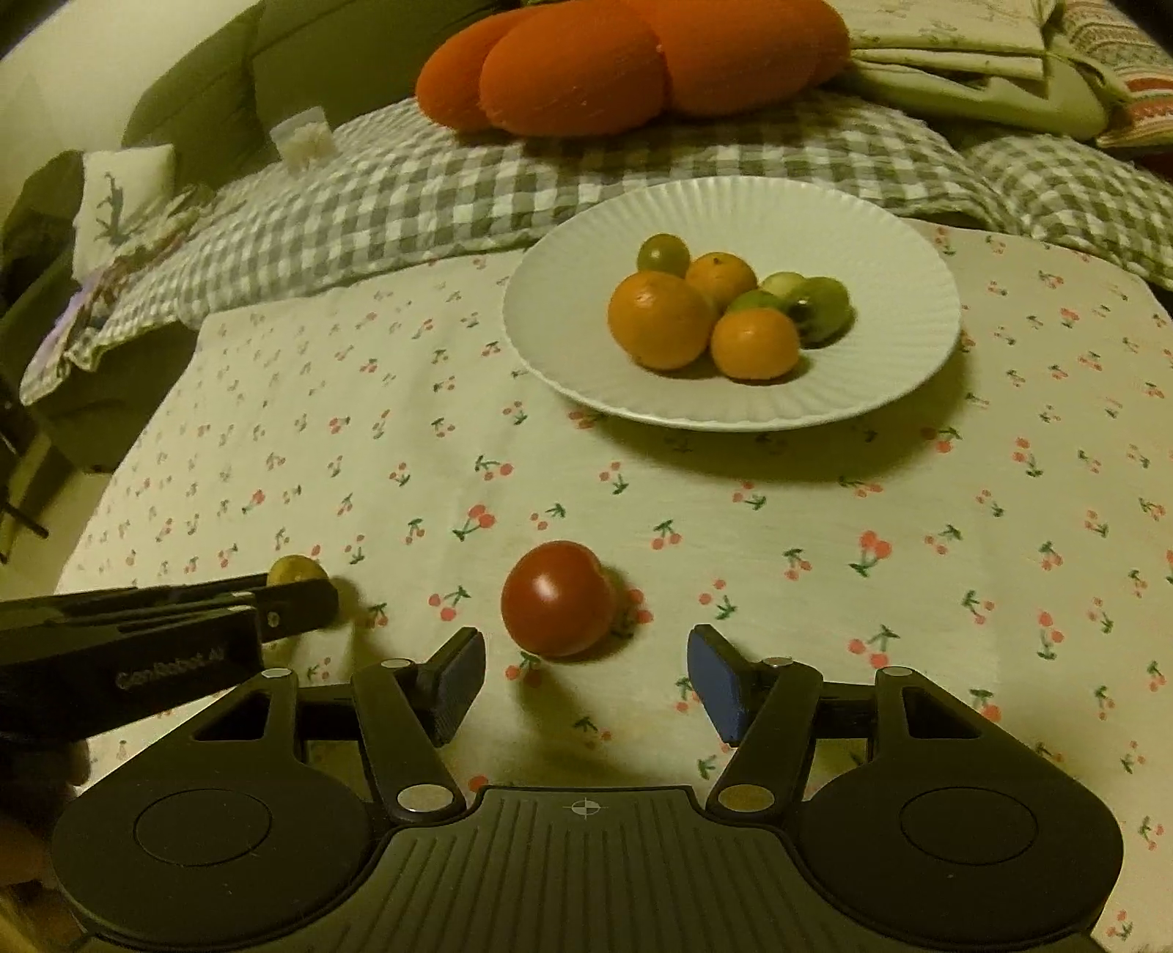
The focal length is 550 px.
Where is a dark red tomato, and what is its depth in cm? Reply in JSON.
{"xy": [556, 597], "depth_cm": 16.6}
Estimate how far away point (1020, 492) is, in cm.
17.0
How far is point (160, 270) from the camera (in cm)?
52.2
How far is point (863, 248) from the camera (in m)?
0.234
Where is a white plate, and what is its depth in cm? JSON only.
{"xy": [779, 223], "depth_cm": 26.7}
